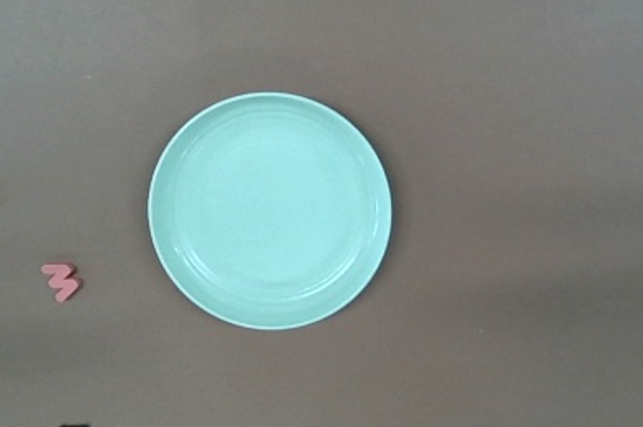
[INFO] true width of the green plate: 8 inches.
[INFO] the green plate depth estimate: 21 inches.
